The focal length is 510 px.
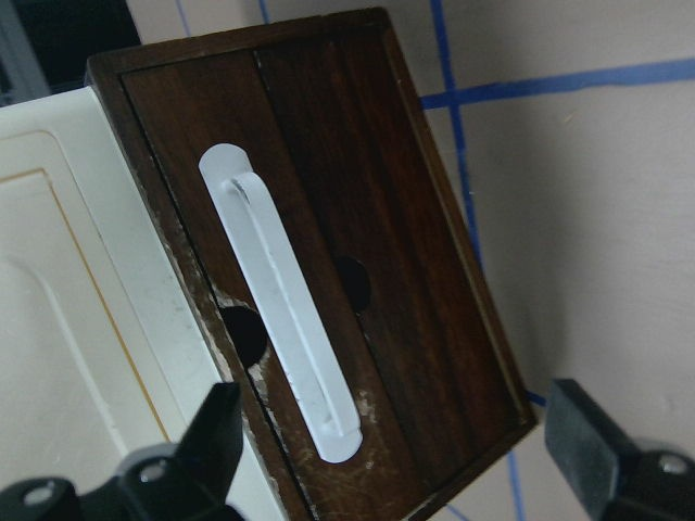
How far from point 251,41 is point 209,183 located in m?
0.096

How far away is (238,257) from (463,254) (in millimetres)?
175

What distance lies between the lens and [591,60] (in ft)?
0.867

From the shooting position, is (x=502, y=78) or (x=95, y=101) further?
(x=502, y=78)

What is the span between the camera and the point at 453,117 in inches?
14.03

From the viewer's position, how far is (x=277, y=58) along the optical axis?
320 millimetres

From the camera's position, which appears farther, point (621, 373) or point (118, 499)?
point (621, 373)

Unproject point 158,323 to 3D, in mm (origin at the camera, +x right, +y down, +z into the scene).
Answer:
(-109, 36, 280)

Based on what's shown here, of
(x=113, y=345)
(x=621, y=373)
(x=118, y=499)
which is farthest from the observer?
(x=621, y=373)

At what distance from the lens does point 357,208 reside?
341 millimetres

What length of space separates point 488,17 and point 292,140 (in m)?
0.139

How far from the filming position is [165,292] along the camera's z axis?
0.926 ft

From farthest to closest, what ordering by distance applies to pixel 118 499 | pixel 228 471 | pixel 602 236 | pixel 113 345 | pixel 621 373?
pixel 621 373
pixel 602 236
pixel 113 345
pixel 228 471
pixel 118 499

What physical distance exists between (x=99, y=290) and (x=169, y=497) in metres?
0.205

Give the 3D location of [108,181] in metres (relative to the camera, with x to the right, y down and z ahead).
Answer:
(-0.132, -0.041, 0.271)

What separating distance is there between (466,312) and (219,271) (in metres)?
0.187

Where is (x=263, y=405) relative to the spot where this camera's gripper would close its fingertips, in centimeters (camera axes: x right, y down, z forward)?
(-6.7, 4.8, 14.2)

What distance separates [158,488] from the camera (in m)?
0.092

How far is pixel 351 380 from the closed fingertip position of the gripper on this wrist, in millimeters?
175

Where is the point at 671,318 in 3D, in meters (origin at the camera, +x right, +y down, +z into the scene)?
(0.177, 0.034, 0.285)

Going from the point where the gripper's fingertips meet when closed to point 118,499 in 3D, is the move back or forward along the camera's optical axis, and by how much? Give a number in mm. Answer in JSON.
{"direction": "back", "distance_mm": 65}

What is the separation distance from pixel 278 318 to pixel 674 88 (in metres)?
0.234

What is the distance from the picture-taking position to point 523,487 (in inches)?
18.37

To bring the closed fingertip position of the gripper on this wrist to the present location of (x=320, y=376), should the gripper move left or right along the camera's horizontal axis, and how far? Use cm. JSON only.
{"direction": "left", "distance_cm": 3.1}

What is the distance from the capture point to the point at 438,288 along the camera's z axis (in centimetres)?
37.0

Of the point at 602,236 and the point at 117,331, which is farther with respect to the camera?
the point at 602,236

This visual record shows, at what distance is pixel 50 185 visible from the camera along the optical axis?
25.8 centimetres
